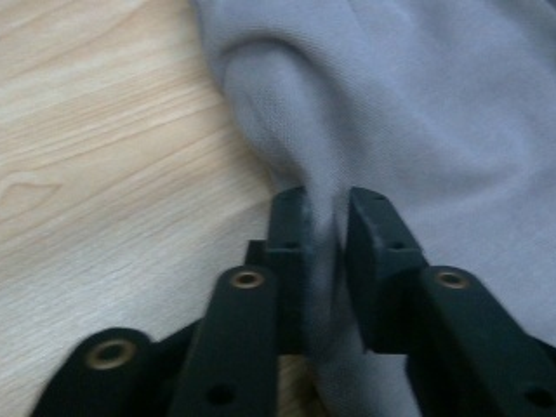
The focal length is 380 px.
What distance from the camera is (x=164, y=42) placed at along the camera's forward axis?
14.5 centimetres

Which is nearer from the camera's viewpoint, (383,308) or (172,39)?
(383,308)

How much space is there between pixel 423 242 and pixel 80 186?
0.102 m

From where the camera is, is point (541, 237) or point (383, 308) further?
point (541, 237)

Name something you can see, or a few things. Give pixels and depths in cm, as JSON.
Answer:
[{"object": "grey cloth", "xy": [461, 131], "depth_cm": 11.7}]

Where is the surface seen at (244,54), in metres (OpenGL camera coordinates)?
(-0.010, 0.046, -0.113)

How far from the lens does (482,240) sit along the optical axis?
0.099 meters

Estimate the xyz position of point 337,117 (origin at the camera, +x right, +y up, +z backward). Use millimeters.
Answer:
(17, 25, -104)

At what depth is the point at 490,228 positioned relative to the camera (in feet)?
0.331

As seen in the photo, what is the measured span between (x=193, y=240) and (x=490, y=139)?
3.85 inches

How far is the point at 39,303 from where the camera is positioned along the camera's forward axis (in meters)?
0.103

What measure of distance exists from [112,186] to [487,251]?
11.0 cm

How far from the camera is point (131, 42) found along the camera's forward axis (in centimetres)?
14.4

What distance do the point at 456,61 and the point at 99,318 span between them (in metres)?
0.145

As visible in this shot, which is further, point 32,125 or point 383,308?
point 32,125

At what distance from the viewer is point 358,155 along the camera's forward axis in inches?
4.05

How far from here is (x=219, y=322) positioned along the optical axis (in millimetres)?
61

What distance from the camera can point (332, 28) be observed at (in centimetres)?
10.8
